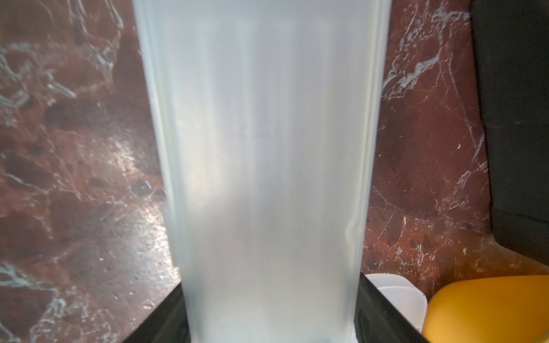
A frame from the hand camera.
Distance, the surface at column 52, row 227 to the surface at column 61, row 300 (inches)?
2.0in
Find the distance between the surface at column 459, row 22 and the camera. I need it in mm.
157mm
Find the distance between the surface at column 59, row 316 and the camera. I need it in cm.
13.4cm
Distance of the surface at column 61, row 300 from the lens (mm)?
133mm
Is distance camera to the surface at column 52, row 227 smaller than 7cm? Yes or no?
No
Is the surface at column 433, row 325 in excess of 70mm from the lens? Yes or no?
Yes
